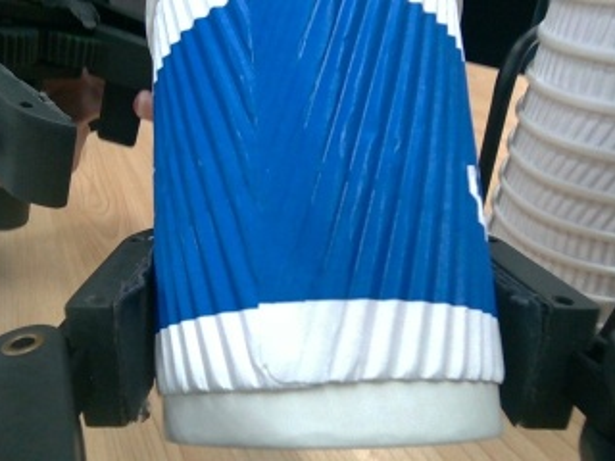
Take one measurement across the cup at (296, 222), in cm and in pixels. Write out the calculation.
Actual span ~ 5.4 cm
Edge pixels: (154, 226), (481, 217)
Span in pixels = sqrt((481 - 154)**2 + (226 - 217)**2) = 327 px
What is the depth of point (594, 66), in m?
0.13
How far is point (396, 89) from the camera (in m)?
0.06
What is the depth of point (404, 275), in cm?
6.0
